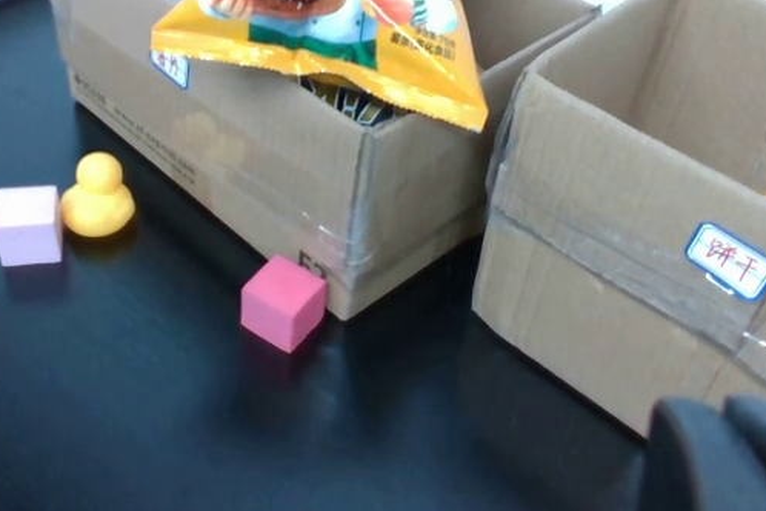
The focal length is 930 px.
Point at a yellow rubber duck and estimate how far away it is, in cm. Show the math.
Pixel: (97, 203)
Endpoints: (80, 160), (107, 234)
Span in the image = sqrt((107 - 80)**2 + (234 - 160)**2) = 79 px
Actual span ~ 5.1 cm
Distance from the camera = focal length * actual span / span in the image = 930 * 5.1 / 79 = 60.0 cm
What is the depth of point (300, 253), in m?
0.571
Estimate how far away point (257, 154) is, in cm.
54.8
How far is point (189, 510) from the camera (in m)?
0.477
